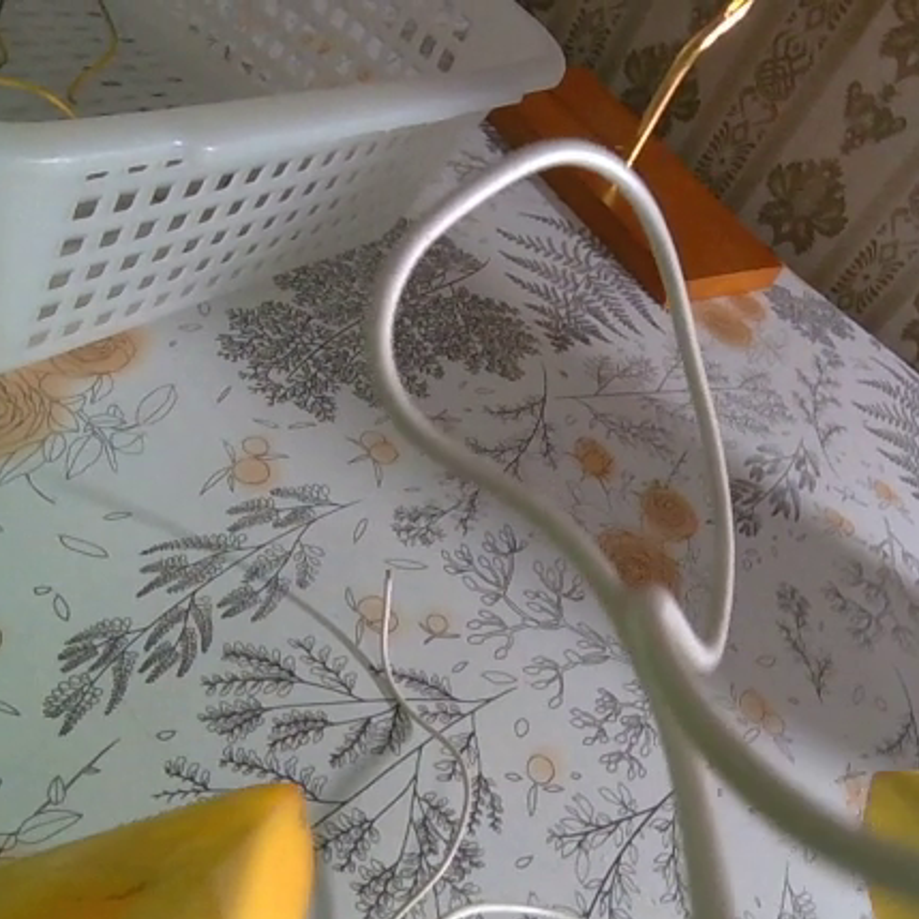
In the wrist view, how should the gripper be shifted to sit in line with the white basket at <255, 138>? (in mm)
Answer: 76 mm to the left / 67 mm up
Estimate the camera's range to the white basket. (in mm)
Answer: about 195 mm
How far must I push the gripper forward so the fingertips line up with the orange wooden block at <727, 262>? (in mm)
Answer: about 438 mm
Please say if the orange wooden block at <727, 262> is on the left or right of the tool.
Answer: right
